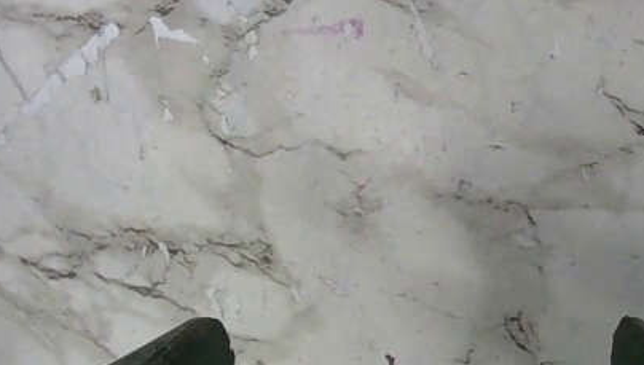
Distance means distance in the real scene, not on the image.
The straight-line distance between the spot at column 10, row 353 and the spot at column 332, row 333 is 170 mm.
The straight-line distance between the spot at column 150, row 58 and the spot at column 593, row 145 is 146 mm.
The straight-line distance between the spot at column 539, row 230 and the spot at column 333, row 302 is 75 mm.
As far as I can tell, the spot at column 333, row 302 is 228 mm from the camera.
